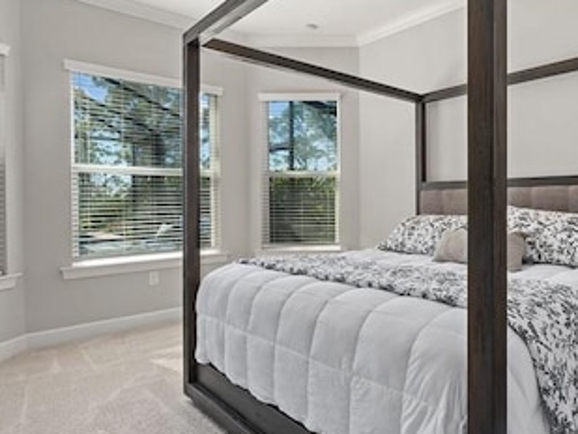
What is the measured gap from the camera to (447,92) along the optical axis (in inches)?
142

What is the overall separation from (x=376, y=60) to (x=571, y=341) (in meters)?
3.71

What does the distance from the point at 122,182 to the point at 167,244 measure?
68 cm

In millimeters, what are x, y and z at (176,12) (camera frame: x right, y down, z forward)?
(-953, -1886, 4499)

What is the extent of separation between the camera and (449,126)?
3693mm

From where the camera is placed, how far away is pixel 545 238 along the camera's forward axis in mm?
2355

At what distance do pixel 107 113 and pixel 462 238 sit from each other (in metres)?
3.23

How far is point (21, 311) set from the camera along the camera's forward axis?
4019 mm

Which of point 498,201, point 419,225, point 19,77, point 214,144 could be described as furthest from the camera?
point 214,144

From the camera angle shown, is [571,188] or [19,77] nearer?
[571,188]

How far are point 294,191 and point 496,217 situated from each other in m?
3.93

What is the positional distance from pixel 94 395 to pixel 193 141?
1550 millimetres

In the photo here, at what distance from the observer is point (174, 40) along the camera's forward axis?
459 centimetres

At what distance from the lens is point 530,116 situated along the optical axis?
2.99 m

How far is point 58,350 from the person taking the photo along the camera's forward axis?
12.9 feet

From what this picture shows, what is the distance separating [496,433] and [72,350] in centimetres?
354

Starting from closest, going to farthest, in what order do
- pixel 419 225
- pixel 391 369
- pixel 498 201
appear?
pixel 498 201 < pixel 391 369 < pixel 419 225

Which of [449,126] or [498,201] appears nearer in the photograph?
[498,201]

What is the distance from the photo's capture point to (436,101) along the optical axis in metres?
3.80

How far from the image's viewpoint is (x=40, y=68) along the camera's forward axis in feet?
13.2

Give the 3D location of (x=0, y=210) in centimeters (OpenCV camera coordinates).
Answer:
(-197, -6, 386)

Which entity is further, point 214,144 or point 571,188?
point 214,144

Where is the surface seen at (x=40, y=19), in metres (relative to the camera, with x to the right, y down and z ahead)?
(-1.82, -1.53, 4.02)
